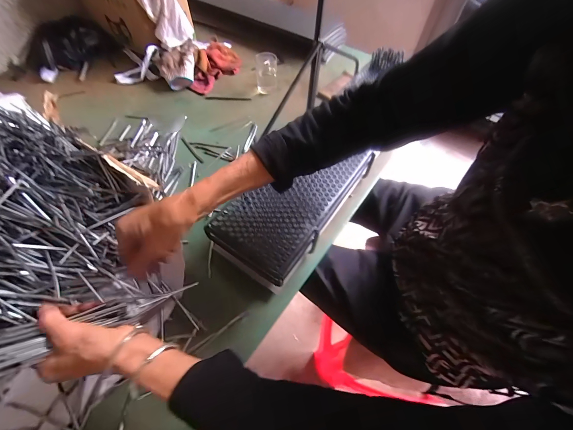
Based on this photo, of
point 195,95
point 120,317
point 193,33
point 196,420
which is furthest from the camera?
point 193,33

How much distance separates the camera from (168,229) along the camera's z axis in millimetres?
299

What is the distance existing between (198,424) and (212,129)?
588 millimetres

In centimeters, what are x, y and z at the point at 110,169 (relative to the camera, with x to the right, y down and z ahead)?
(-33.0, -8.5, 48.9)

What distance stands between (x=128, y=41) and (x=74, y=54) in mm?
184

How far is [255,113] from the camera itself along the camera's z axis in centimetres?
69.1

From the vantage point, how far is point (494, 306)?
220mm

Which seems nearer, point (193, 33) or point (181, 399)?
point (181, 399)

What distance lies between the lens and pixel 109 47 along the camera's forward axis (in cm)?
85.8

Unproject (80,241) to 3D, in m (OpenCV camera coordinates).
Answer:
(-0.333, 0.043, 0.424)

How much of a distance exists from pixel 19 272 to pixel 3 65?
0.826 metres

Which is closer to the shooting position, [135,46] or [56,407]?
[56,407]

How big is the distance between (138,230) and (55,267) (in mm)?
252

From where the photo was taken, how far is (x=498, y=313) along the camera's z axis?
210 mm

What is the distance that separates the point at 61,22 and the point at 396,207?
1.080 m

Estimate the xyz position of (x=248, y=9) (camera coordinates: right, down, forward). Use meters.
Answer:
(-0.144, -0.786, 1.001)

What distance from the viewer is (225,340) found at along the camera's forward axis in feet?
1.318

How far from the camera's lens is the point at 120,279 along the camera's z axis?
441 mm

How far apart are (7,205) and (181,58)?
1.867ft

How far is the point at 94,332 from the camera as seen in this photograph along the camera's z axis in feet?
0.959

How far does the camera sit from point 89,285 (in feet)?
1.403

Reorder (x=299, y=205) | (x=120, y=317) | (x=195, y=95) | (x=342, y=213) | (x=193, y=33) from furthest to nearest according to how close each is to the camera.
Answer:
(x=193, y=33) → (x=195, y=95) → (x=342, y=213) → (x=299, y=205) → (x=120, y=317)

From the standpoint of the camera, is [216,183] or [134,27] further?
[134,27]
